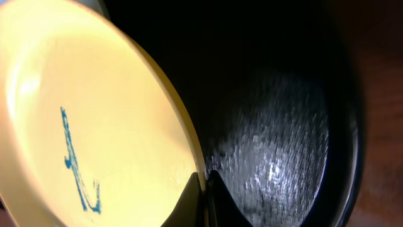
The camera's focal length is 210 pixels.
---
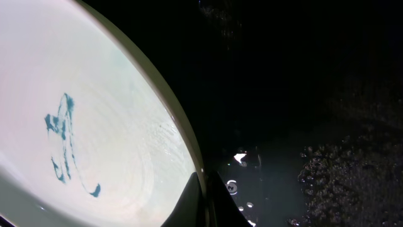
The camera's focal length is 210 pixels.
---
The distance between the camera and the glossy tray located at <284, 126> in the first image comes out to 15.5 centimeters.
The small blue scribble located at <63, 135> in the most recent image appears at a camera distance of 11.8 centimeters.
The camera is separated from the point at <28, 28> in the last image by 9.4 centimeters.
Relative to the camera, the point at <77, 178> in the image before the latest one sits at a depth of 13.1 centimeters.
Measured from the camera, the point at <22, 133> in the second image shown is 12.9 centimeters away.
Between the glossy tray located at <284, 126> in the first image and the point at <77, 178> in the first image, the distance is 14.9 centimeters.
